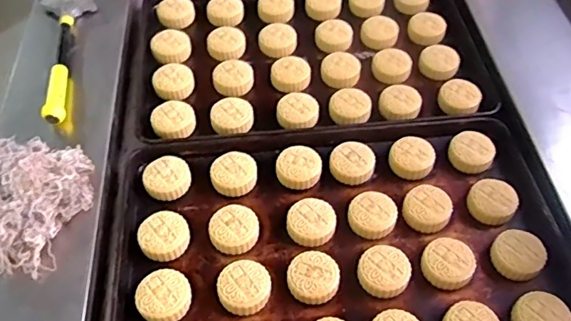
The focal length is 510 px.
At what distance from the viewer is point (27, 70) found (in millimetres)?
855

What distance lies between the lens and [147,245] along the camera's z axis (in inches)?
26.61

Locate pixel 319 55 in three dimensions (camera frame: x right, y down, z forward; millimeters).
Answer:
(64, -193, 964)

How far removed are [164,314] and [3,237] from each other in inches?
8.82

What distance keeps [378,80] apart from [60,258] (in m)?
0.59

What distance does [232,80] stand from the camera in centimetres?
87.7

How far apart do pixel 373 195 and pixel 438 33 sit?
41.0cm

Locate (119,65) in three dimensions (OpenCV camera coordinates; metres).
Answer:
(-0.284, -0.161, 0.901)

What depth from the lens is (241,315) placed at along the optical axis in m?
0.64

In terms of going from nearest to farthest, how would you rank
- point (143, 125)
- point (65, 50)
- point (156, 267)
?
point (156, 267)
point (143, 125)
point (65, 50)

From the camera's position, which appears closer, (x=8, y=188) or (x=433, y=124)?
(x=8, y=188)

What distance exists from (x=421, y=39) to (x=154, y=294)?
0.68 m

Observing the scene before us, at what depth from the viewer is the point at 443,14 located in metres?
0.99

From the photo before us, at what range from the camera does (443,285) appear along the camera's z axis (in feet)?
2.14

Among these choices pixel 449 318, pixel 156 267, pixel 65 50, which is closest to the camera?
pixel 449 318

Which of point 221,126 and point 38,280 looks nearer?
point 38,280

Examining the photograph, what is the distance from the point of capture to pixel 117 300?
2.077 feet

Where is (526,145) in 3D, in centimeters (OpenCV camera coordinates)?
(37.4, -2.2, 78.2)

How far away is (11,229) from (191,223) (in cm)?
22.6

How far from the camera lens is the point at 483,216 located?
72.1cm

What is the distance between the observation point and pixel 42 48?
89.1 cm

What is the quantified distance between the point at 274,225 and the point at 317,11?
0.48 meters

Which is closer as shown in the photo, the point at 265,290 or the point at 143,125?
the point at 265,290
